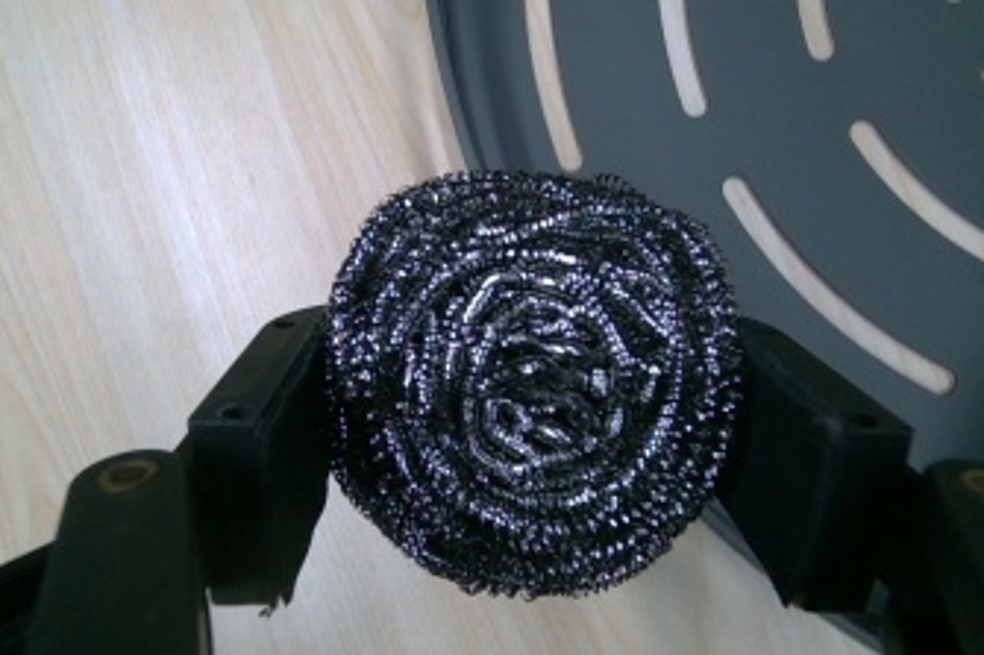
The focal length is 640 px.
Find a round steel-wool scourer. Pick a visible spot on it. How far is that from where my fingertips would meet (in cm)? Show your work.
Where the fingertips would meet: pixel (501, 339), depth ~ 11.2 cm
Round steel-wool scourer: pixel (533, 315), depth ~ 7.9 cm
Forward = object depth - fingertip depth = 7.9 - 11.2 = -3.3 cm
Right of the fingertips ~ 0.1 cm
Down from the fingertips ~ -0.5 cm
Total distance = sqrt(forward**2 + right**2 + down**2) = sqrt((-3.3)**2 + 0.1**2 + (-0.5)**2) = 3.3 cm
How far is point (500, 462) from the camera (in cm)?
8.1
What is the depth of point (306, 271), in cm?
19.8
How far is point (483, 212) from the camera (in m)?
0.08
